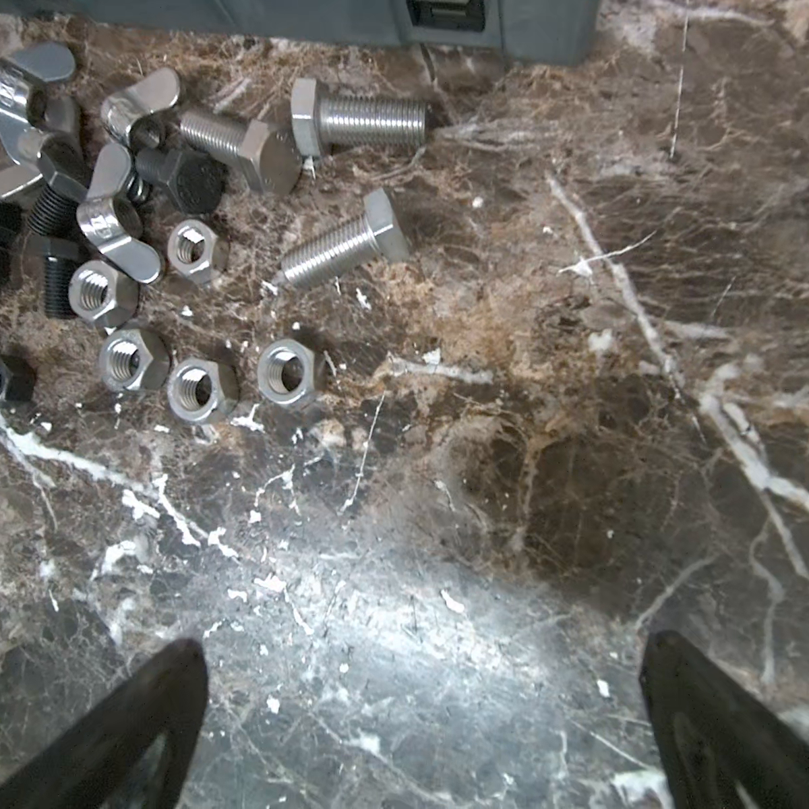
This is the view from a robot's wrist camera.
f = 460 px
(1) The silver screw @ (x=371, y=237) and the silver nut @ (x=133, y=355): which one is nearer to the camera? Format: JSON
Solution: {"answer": "silver screw"}
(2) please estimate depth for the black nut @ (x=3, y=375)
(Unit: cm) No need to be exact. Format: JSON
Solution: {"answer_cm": 20}
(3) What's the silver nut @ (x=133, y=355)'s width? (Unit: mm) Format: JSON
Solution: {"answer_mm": 29}
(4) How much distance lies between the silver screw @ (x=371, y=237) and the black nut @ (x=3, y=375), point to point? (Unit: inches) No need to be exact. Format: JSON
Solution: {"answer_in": 7}
